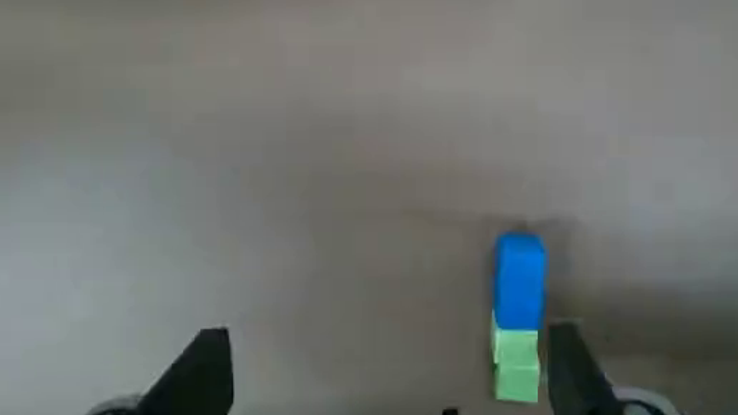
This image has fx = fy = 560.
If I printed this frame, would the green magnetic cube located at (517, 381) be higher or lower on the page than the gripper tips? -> Lower.
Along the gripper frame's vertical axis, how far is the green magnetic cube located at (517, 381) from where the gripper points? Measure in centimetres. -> Down 7.1 cm.
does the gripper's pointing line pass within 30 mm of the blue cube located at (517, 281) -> No.
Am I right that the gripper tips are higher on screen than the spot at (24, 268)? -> No.
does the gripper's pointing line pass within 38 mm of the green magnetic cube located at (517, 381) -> No.
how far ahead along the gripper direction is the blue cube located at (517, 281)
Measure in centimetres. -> 8.3 cm.
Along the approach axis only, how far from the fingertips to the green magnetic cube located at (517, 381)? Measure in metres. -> 0.094 m.
